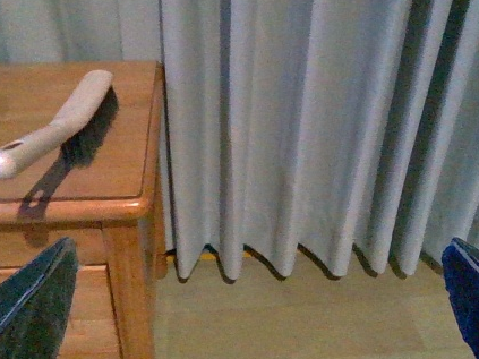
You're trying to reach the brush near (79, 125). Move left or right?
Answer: Left.
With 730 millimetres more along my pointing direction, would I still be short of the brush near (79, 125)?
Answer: No
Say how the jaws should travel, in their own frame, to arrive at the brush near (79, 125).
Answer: Left: 157 millimetres, down: 142 millimetres, forward: 349 millimetres.
